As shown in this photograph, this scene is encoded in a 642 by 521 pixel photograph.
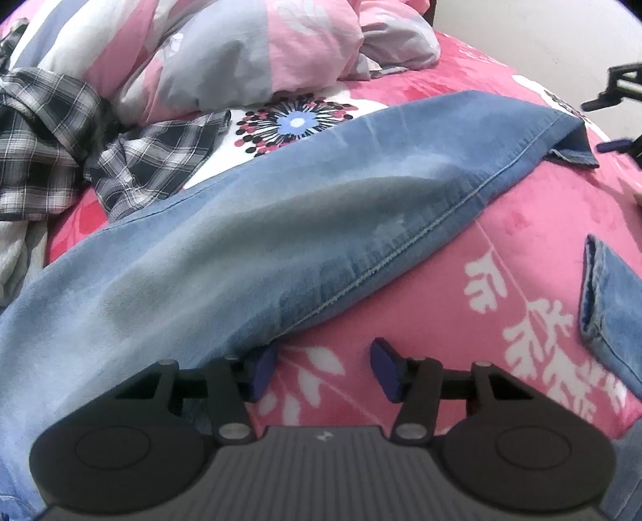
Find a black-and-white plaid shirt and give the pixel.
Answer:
(52, 132)

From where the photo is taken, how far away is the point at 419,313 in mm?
174

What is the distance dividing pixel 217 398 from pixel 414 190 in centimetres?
16.8

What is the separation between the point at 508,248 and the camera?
0.199 metres

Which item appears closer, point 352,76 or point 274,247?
point 274,247

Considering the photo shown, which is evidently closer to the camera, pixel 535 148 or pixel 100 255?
pixel 100 255

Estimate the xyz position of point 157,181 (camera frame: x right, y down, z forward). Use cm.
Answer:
(-15.8, -9.1, 24.7)

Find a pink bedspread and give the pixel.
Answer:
[502,249]

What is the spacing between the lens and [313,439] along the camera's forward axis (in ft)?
0.198

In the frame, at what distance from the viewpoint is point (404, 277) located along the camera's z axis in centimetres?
18.6

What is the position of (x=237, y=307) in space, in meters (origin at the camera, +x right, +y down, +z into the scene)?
(-0.043, 0.016, 0.149)

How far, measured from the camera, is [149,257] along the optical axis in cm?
15.7

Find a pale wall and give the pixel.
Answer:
(542, 32)

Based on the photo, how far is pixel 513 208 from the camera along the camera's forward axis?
222mm

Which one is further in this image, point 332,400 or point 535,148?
point 535,148

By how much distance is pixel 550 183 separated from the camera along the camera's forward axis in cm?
24.4

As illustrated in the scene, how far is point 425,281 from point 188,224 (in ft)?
0.497

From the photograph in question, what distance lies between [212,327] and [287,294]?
0.043 m

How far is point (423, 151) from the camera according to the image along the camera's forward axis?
8.49 inches

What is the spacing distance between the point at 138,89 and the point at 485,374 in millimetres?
403
